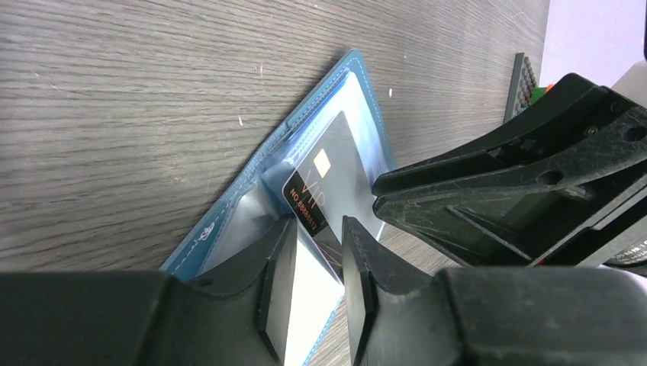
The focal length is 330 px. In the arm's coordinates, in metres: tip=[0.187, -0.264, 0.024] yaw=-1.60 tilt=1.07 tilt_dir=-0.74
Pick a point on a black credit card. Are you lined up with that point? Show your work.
Black credit card: pixel (326, 188)
Spot straight below the gripper: (311, 223)
Gap right in the image ≈ 0.010 m
Gap up in the image ≈ 0.015 m
Image right, in the arm's axes = (cos(yaw), sin(yaw)) = (cos(-1.60), sin(-1.60)) = (-0.029, -1.000)
Image up, in the arm's axes = (-sin(yaw), cos(yaw)) = (1.000, -0.029)
Move = gap right · image right + gap up · image up = 0.010 · (-0.029, -1.000) + 0.015 · (1.000, -0.029) = (0.015, -0.010) m
New position = tip + move = (0.187, -0.264) + (0.015, -0.010) = (0.202, -0.274) m
Length of the move = √(0.015² + (-0.010)²) = 0.018 m
Lined up (within 0.02 m)? 0.018 < 0.02, so yes
